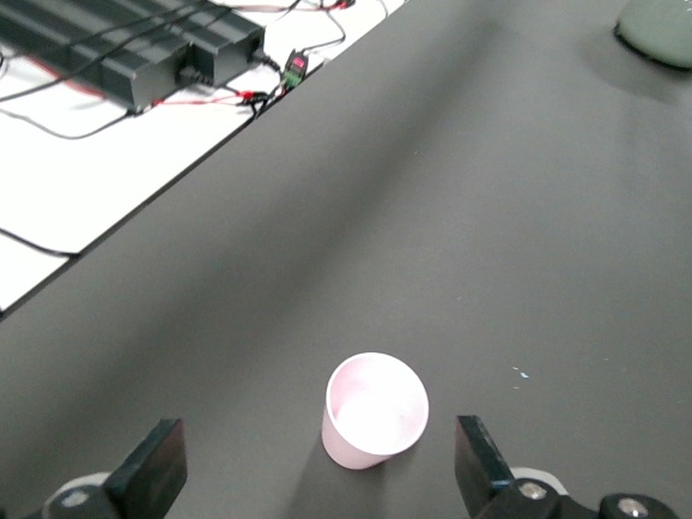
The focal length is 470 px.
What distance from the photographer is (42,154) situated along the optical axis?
1.727 feet

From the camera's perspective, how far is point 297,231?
527 millimetres

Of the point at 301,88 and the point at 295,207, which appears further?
the point at 301,88

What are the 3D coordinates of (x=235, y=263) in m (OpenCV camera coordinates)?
(-0.115, 0.004, 0.483)

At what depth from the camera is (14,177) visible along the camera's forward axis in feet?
1.63

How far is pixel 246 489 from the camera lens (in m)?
0.35

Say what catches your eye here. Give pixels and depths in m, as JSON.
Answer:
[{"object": "cup", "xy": [374, 412], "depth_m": 0.387}]

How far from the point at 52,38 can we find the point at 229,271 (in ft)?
1.25

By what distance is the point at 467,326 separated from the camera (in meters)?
0.49

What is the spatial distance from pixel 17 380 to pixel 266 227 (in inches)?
10.56

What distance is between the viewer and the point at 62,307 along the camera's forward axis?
0.41 metres

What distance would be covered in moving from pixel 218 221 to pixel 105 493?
0.42 meters

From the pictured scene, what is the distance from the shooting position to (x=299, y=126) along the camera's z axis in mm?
650

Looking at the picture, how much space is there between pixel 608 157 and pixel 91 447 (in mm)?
828

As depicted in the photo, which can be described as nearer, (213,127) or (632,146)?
(213,127)

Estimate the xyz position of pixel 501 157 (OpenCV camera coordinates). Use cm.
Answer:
(23.6, -15.5, 70.7)

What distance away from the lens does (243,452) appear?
367 mm

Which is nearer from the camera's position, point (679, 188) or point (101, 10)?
point (101, 10)
